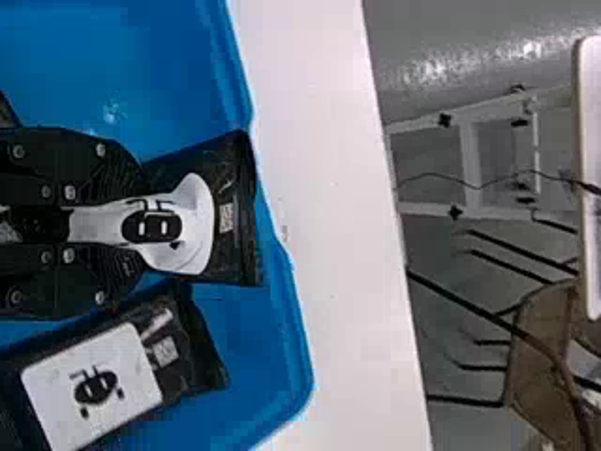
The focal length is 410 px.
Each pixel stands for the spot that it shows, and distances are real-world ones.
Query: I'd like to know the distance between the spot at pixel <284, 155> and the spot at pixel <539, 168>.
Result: 205.2 cm.
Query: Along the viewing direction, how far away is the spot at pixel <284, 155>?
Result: 34.9 cm.
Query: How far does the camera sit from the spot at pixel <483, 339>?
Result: 203.9 cm.
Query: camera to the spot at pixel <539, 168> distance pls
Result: 202.0 cm.
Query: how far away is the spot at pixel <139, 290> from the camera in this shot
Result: 28.1 cm.
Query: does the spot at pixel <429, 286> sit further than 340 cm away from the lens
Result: No.
